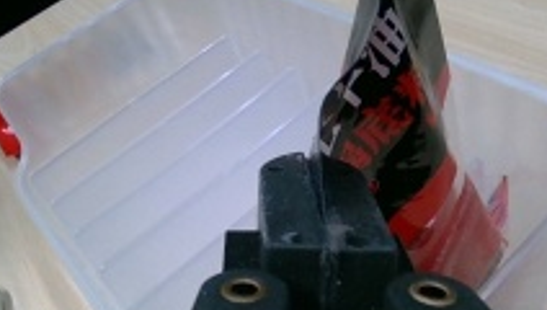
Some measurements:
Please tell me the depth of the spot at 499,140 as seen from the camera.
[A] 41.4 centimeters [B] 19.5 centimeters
[B] 19.5 centimeters
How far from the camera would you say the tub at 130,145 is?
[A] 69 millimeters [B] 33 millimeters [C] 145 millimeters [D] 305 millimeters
[D] 305 millimeters
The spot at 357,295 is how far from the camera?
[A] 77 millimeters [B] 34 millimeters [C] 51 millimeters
[A] 77 millimeters
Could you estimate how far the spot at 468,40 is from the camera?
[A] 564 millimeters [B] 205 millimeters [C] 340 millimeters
[C] 340 millimeters
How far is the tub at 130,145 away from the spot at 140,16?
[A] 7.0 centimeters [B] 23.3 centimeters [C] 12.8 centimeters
[A] 7.0 centimeters
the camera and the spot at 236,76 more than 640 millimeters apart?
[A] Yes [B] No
[B] No
